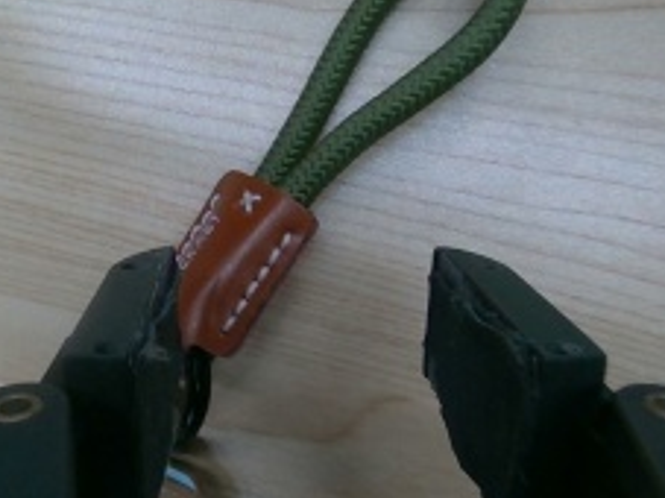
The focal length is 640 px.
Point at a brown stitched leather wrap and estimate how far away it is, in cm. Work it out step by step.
Position in the image: (253, 229)
Endpoints: (185, 237), (271, 293)
Size in the image = sqrt((271 - 185)^2 + (293 - 237)^2) = 103 px
True size: about 2.0 cm
Depth = focal length * true size / size in the image = 640 * 2.0 / 103 = 12.4 cm
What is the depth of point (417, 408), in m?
0.13
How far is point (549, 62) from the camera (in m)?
0.13
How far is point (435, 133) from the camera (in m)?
0.13
